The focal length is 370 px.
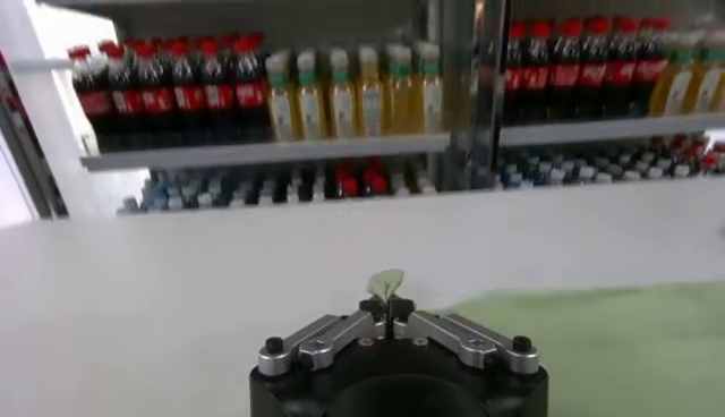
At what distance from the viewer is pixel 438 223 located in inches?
14.70

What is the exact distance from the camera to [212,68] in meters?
0.840

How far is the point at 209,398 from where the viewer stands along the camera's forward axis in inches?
7.95

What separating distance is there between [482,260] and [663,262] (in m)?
0.147

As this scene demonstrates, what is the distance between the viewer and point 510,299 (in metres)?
0.270

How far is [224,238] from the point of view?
356 millimetres

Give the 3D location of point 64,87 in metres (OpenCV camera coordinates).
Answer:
(-1.137, -0.467, 1.386)

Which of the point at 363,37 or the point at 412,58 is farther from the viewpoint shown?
the point at 363,37

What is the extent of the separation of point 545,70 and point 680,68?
13.20 inches

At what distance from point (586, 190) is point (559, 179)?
645 mm

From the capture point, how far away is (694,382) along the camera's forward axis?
20.4 cm

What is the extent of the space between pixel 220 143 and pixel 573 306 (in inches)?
33.67

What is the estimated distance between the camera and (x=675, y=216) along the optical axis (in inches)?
14.31

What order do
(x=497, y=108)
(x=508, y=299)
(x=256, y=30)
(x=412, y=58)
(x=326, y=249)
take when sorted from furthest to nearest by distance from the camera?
(x=256, y=30), (x=412, y=58), (x=497, y=108), (x=326, y=249), (x=508, y=299)

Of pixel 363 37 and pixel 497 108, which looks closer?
pixel 497 108

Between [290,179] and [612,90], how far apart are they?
89.5 cm

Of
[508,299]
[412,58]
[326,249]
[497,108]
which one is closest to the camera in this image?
[508,299]

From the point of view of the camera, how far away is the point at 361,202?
1.372 ft

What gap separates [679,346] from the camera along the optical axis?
0.745 feet

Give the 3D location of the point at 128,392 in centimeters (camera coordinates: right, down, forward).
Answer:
(-13.3, 10.1, 20.6)

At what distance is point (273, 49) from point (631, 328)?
113.0 cm

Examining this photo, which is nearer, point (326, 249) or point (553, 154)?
point (326, 249)

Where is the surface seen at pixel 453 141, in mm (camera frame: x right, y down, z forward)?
(213, -172, 905)
